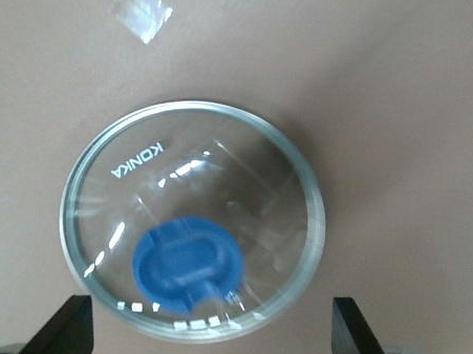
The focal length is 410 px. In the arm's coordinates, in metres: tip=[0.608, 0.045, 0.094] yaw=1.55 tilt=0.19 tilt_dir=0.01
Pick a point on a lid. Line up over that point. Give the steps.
Lid: pixel (193, 220)
Spot straight below the gripper: (220, 239)
Error right in the image: about -0.014 m
Error up in the image: about 0.011 m
Image right, in the arm's axes = (cos(yaw), sin(yaw)) = (cos(1.55), sin(1.55)) = (0.021, 1.000)
Image up, in the arm's axes = (-sin(yaw), cos(yaw)) = (-1.000, 0.021)
Move = error right * image right + error up * image up = -0.014 * (0.021, 1.000) + 0.011 * (-1.000, 0.021) = (-0.011, -0.014) m
New position = tip + move = (0.608, 0.045) + (-0.011, -0.014) = (0.597, 0.031) m
Distance to move = sqrt((-0.011)^2 + (-0.014)^2) = 0.018 m
Lined up before the move (within 0.02 m)? 0.018 < 0.02, so yes
